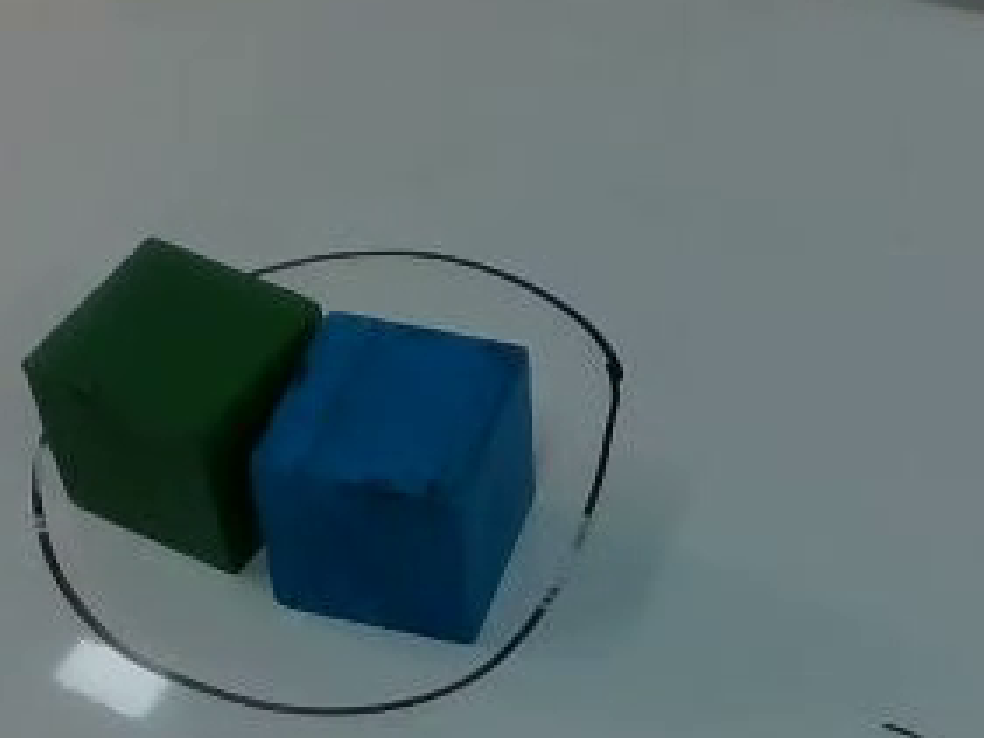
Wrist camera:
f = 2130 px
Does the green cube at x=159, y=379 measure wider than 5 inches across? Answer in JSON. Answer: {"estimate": false}
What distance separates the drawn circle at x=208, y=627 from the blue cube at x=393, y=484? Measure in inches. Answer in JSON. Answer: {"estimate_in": 2.7}
